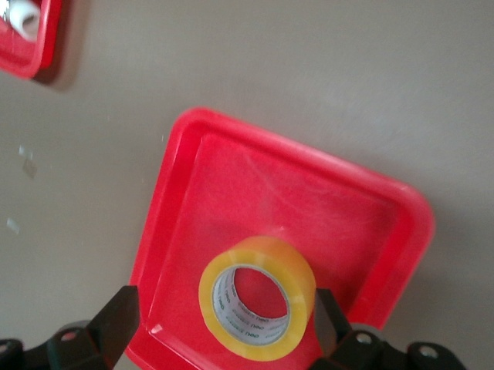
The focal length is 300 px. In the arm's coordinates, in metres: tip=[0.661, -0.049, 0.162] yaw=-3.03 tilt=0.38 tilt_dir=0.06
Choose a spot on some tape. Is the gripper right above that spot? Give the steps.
Tape: at (266, 255)
Where the gripper would land: (293, 229)
Offset right in the image ≈ -0.015 m
Offset up in the image ≈ -0.016 m
Image right, in the arm's axes = (cos(yaw), sin(yaw)) = (cos(-3.03), sin(-3.03)) = (-0.994, -0.111)
Image up, in the arm's axes = (-sin(yaw), cos(yaw)) = (0.111, -0.994)
Move = offset right × image right + offset up × image up = -0.015 × (-0.994, -0.111) + (-0.016) × (0.111, -0.994) = (0.013, 0.018) m
Goal = tip + move = (0.661, -0.049) + (0.013, 0.018) = (0.674, -0.031) m
Distance to move = √(0.013² + 0.018²) = 0.022 m
Lined up (within 0.02 m)? 0.022 ≥ 0.02, so no
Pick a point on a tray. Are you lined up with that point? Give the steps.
Tray: at (255, 186)
Where the gripper would land: (293, 229)
Offset right in the image ≈ -0.041 m
Offset up in the image ≈ 0.044 m
Image right, in the arm's axes = (cos(yaw), sin(yaw)) = (cos(-3.03), sin(-3.03)) = (-0.994, -0.111)
Image up, in the arm's axes = (-sin(yaw), cos(yaw)) = (0.111, -0.994)
Move = offset right × image right + offset up × image up = -0.041 × (-0.994, -0.111) + 0.044 × (0.111, -0.994) = (0.046, -0.039) m
Goal = tip + move = (0.661, -0.049) + (0.046, -0.039) = (0.707, -0.088) m
Distance to move = √(0.046² + (-0.039)²) = 0.060 m
Lined up (within 0.02 m)? 0.060 ≥ 0.02, so no
